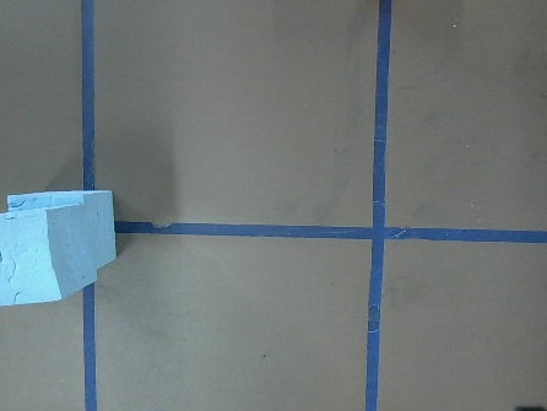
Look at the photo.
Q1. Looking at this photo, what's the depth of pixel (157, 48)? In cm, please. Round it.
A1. Its depth is about 47 cm.

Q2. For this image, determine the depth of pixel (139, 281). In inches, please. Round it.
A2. About 19 in.

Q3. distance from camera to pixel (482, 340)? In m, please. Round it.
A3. About 0.47 m.

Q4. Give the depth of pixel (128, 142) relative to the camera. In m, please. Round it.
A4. About 0.48 m from the camera.

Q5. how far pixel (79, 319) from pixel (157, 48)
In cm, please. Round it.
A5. Looks like 24 cm.

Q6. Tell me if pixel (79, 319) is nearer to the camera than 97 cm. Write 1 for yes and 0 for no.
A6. 1

